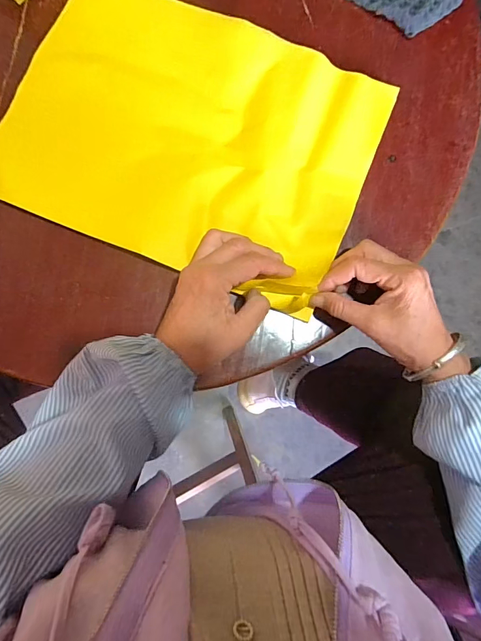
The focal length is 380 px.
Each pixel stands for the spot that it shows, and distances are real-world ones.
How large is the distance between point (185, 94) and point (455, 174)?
303 mm

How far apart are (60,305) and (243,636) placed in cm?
30.2

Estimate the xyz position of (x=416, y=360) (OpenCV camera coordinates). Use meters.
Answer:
(0.151, 0.033, 0.333)

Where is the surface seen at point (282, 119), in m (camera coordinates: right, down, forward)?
(0.042, -0.205, 0.376)

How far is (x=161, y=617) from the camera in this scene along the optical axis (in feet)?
0.641

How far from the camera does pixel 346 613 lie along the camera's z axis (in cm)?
21.9

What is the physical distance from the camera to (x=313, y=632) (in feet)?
0.717

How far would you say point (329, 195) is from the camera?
14.87 inches

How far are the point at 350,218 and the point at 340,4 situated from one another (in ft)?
0.826

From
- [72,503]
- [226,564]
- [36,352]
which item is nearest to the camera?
[226,564]

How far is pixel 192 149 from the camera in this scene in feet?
1.260

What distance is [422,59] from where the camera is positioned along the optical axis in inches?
15.98

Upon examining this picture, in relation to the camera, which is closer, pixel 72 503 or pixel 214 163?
pixel 72 503

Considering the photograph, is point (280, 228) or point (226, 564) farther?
point (280, 228)

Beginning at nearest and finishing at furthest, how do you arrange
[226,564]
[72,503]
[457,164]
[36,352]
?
[226,564]
[72,503]
[36,352]
[457,164]

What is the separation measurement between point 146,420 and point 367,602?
0.177 metres

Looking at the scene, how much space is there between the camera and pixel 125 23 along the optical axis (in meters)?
0.375

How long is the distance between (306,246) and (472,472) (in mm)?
237

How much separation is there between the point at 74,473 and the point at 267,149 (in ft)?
1.081

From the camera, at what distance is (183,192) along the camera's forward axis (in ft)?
1.250

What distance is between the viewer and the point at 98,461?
0.281 m

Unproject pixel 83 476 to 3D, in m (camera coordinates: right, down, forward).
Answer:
(-0.109, 0.108, 0.276)

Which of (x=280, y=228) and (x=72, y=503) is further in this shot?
(x=280, y=228)
